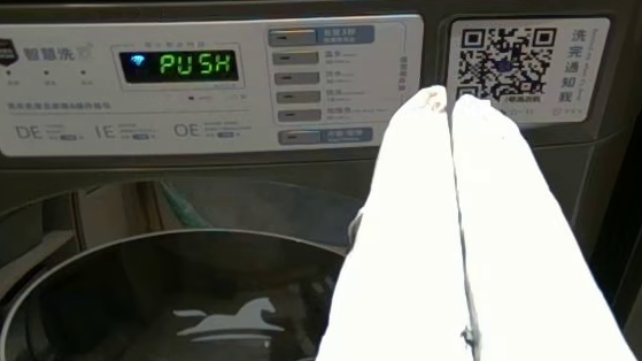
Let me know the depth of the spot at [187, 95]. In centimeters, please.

49.5

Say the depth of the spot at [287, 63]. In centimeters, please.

47.7

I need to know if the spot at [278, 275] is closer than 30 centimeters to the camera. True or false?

false

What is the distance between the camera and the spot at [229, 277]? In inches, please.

26.2

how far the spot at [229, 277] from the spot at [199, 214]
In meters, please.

0.094

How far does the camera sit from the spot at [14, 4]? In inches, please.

17.8

